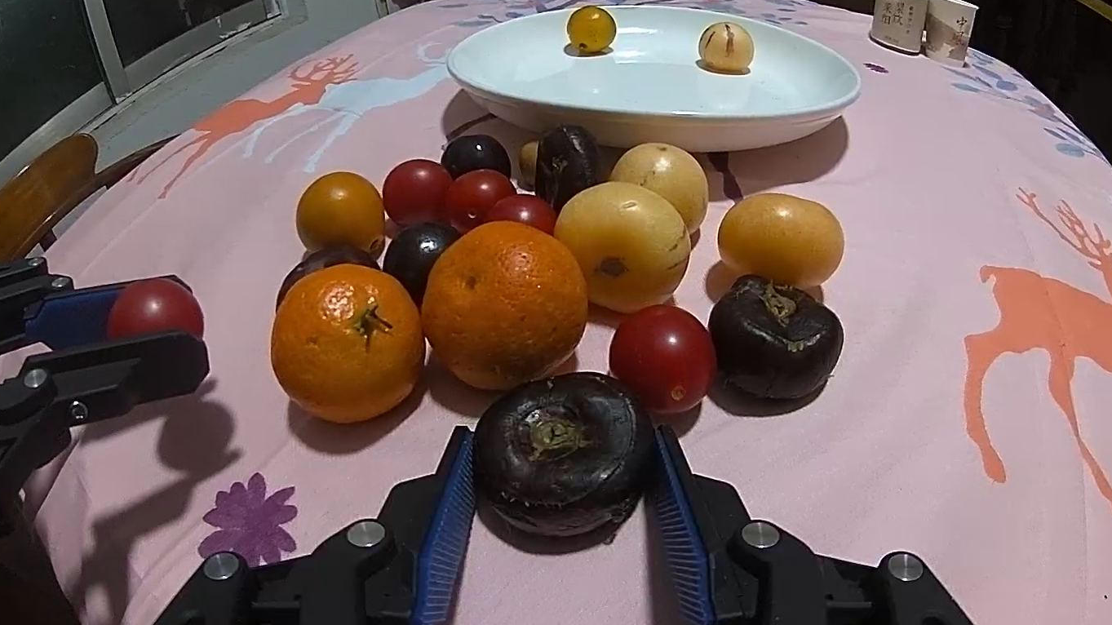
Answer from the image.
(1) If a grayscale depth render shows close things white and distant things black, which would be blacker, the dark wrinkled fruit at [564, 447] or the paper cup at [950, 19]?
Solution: the paper cup
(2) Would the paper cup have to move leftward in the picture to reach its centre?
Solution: yes
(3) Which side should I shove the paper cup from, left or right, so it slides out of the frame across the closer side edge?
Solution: left
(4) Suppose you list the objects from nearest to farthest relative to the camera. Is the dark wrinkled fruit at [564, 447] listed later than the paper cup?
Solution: no
